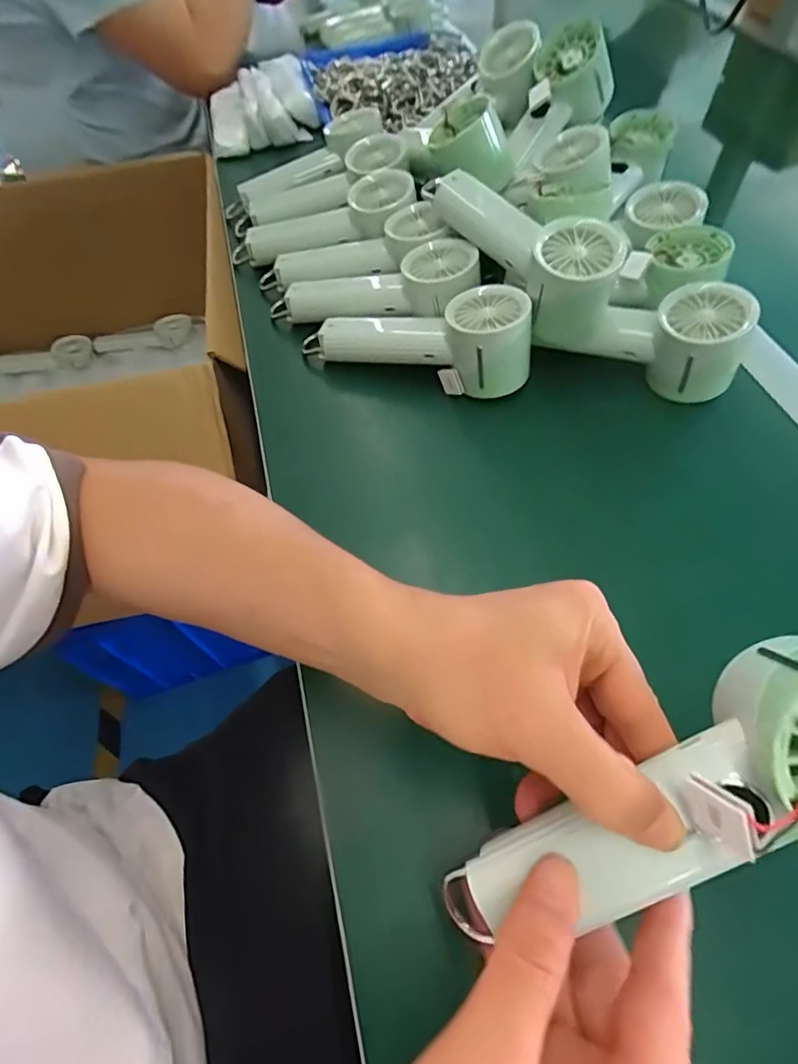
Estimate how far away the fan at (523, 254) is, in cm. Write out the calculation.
Opposite edges: (435, 181), (640, 359)
Real span ~ 21.4 cm
Span in the image = sqrt((640 - 435)**2 + (359 - 181)**2) = 271 px
Focal length ~ 520 px
Distance from the camera = focal length * real span / span in the image = 520 * 21.4 / 271 = 41.1 cm
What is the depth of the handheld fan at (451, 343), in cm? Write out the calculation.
Opposite edges: (306, 342), (531, 342)
Real span ~ 18.0 cm
Span in the image = 531 - 306 = 225 px
Distance from the camera = focal length * real span / span in the image = 520 * 18.0 / 225 = 41.6 cm
